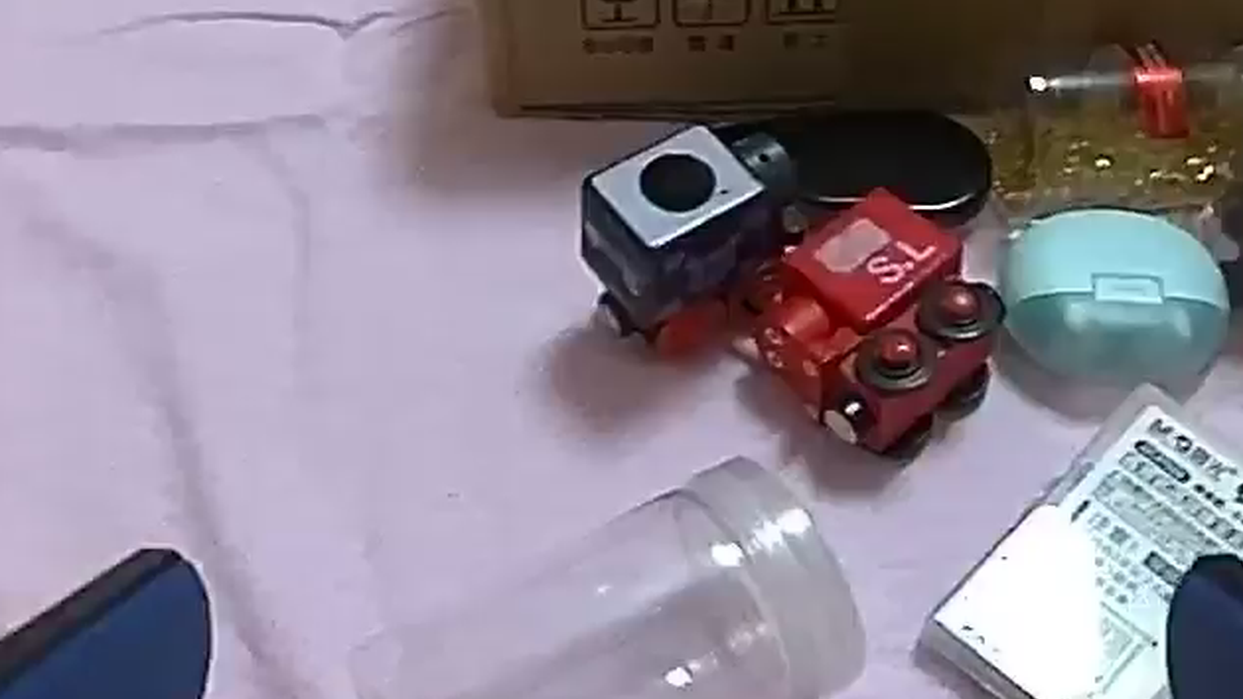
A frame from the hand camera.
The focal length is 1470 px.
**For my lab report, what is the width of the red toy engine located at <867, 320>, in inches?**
~2.0in.

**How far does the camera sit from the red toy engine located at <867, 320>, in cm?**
~33.3cm.

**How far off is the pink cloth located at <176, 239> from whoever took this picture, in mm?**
~379mm.

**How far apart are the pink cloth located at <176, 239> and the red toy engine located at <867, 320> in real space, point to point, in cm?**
~18.5cm.

